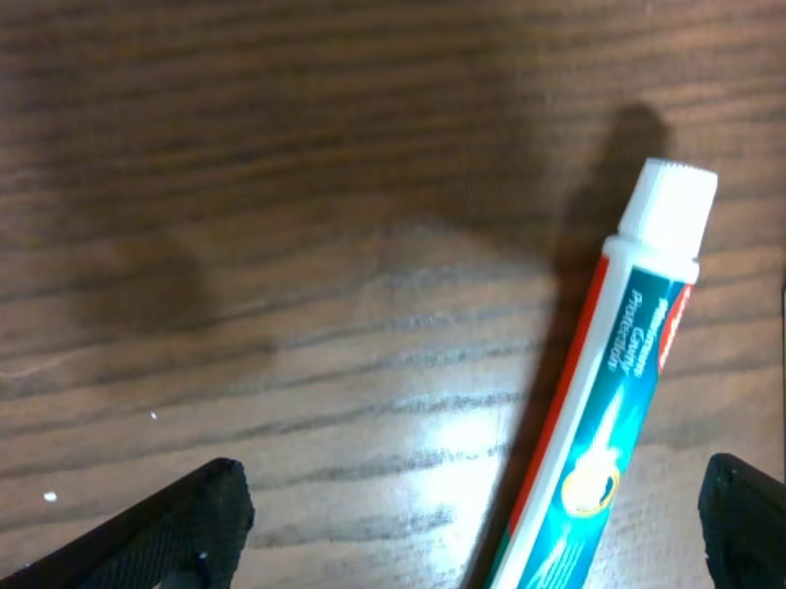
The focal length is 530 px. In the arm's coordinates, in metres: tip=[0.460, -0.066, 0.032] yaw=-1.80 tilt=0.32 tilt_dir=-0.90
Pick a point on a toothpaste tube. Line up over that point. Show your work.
Toothpaste tube: pixel (645, 275)
Where the gripper would land: (427, 397)
Offset right in the image ≈ 0.044 m
Offset up in the image ≈ 0.035 m
Image right, in the arm's axes = (cos(yaw), sin(yaw)) = (cos(-1.80), sin(-1.80)) = (-0.227, -0.974)
Image up, in the arm's axes = (-sin(yaw), cos(yaw)) = (0.974, -0.227)
Move = offset right × image right + offset up × image up = 0.044 × (-0.227, -0.974) + 0.035 × (0.974, -0.227) = (0.024, -0.051) m
Target = tip + move = (0.460, -0.066) + (0.024, -0.051) = (0.484, -0.117) m
Length of the move = √(0.024² + (-0.051)²) = 0.056 m
Lined up before moving (within 0.02 m)? 0.056 ≥ 0.02, so no
